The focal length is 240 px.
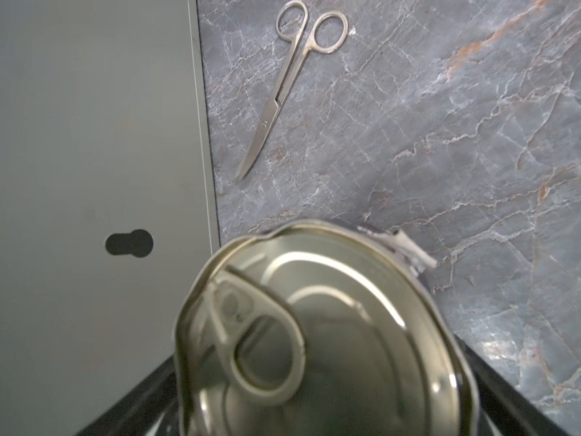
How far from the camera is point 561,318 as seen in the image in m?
0.11

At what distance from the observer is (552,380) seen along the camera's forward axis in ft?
0.36

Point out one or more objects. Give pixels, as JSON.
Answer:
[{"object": "tomato can", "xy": [324, 331]}]

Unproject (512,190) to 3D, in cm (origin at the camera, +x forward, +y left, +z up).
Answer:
(12.0, -12.3, 1.4)

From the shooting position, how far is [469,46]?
131 mm

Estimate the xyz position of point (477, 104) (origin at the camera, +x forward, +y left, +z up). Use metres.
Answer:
(0.129, -0.110, 0.063)

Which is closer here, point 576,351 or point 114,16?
point 576,351

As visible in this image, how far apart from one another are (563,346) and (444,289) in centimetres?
5.9

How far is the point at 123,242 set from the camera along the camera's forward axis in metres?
0.15

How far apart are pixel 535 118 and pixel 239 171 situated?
0.631 ft

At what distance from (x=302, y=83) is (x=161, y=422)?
0.18 metres

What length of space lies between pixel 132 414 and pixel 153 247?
4.09 inches

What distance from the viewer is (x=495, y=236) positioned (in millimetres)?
123

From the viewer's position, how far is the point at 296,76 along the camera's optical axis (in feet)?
0.59

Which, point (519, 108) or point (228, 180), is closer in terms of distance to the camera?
point (519, 108)

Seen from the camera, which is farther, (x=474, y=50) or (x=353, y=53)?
(x=353, y=53)

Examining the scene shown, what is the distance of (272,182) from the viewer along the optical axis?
0.612ft

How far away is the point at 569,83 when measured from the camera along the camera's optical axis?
11.0 centimetres
